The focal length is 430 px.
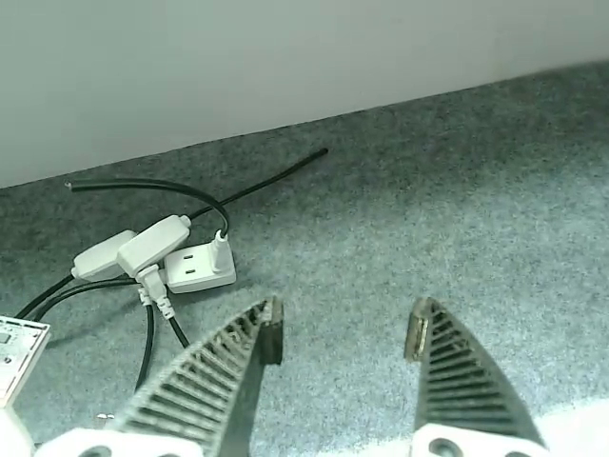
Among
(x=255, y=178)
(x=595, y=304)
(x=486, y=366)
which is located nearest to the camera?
(x=486, y=366)

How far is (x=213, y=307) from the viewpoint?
1.070ft

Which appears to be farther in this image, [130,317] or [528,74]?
[528,74]

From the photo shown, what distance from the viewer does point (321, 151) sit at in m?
0.372

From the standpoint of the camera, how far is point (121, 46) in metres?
0.289

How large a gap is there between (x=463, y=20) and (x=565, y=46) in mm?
108

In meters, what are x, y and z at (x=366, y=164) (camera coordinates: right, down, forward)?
(0.043, -0.055, 0.363)

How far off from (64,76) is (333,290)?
0.800 feet

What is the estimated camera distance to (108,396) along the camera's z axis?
12.11 inches

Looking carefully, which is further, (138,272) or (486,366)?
(138,272)

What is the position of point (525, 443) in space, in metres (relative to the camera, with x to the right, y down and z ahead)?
(0.036, 0.036, 0.073)

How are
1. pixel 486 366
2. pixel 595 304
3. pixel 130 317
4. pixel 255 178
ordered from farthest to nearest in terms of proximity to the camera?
pixel 255 178
pixel 130 317
pixel 595 304
pixel 486 366

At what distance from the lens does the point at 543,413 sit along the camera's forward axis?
0.272 m

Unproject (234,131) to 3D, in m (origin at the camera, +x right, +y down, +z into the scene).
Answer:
(-0.073, -0.087, 0.383)

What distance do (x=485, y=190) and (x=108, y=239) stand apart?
11.64 inches

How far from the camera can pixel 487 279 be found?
31.1cm

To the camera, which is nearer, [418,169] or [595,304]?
[595,304]

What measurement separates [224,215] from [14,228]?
19.4 cm

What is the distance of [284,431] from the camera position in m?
0.285

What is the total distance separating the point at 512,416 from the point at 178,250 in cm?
27.6

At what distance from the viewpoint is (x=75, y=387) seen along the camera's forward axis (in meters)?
0.313

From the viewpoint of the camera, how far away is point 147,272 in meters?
0.298

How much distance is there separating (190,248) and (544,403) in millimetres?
262
